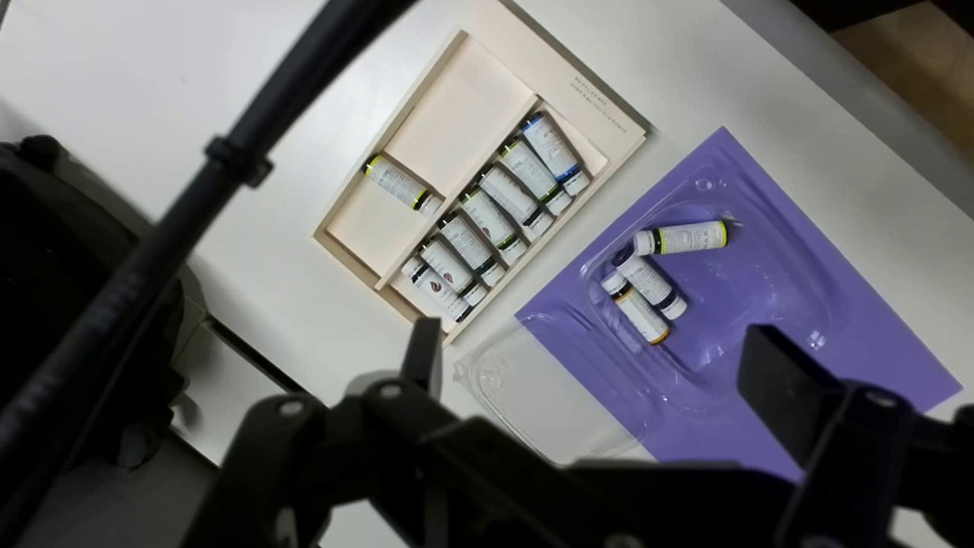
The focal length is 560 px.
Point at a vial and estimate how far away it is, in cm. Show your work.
Pixel: (380, 170)
Opposite edges: (368, 162), (436, 210)
Apparent size = √((436 − 368)² + (210 − 162)²) = 83 px
Physical size ≈ 7.9 cm
Distance from the camera = focal length × physical size ÷ apparent size = 560 × 7.9 ÷ 83 = 53.3 cm
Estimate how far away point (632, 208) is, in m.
0.517
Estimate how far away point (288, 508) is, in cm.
8.8
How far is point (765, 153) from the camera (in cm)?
48.5
